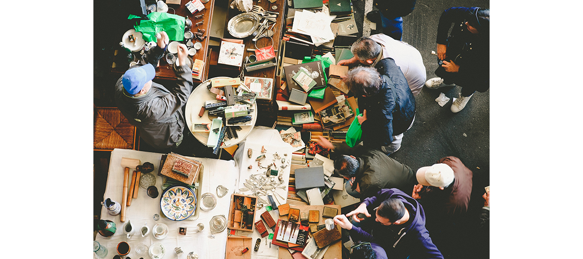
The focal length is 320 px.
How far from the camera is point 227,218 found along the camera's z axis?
3959 mm

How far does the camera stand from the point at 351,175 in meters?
3.81

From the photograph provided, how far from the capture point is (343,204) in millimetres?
4500

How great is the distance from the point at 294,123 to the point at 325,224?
4.81ft

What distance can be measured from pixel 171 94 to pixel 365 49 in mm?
2316

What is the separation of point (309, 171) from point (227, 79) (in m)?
1.64

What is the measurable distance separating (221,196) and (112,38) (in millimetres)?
2380

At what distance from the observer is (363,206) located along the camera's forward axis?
3779mm

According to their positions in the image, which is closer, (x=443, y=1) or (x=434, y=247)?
(x=434, y=247)

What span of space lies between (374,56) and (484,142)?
2372 mm

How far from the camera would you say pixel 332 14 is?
4.96 metres

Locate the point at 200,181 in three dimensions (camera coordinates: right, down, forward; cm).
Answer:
(-113, 65, 397)

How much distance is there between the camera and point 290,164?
14.4 feet

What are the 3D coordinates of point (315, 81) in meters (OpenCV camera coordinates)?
(0.34, -0.67, 4.50)

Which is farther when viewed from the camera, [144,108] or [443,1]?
[443,1]

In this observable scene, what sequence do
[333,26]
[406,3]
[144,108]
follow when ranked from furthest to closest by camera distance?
[333,26] → [406,3] → [144,108]

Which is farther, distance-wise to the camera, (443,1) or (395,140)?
(443,1)

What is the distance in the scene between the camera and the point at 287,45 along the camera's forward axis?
15.2 feet

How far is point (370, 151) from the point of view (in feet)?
13.0

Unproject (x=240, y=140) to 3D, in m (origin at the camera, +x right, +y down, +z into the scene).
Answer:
(-0.63, 0.13, 3.95)

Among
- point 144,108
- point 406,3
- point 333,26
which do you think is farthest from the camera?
point 333,26

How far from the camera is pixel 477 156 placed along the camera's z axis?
4785mm

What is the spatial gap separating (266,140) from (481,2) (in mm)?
4110
